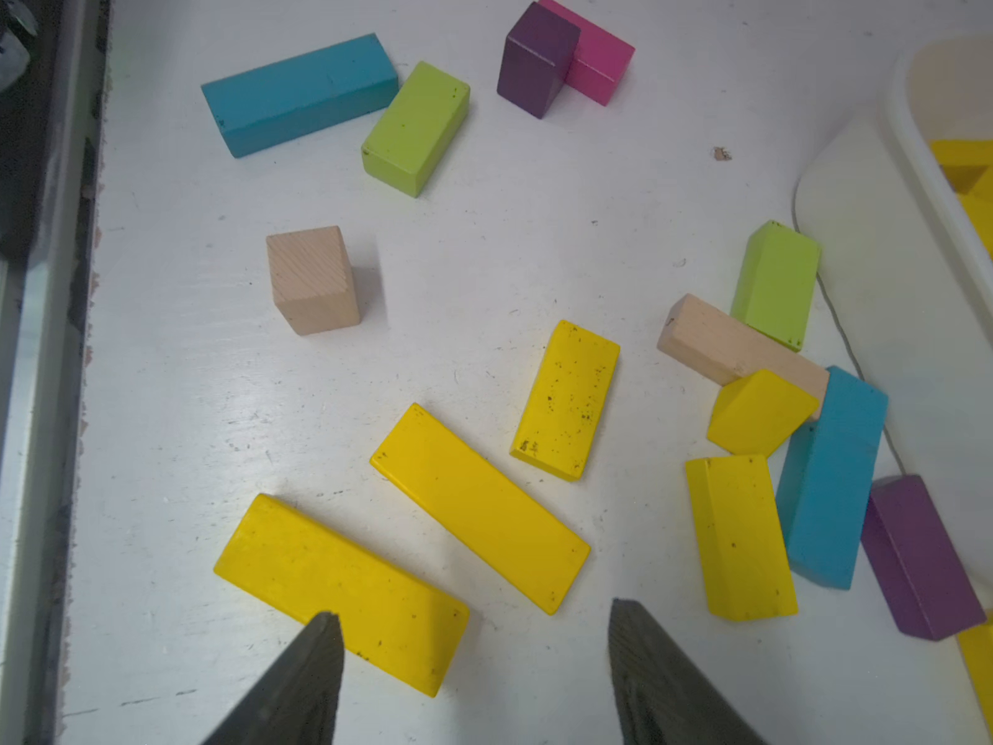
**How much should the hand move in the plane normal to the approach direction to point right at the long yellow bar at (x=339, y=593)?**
It's 4.3 cm left and 4.2 cm down.

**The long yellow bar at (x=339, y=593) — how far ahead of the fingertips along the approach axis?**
About 4.1 cm.

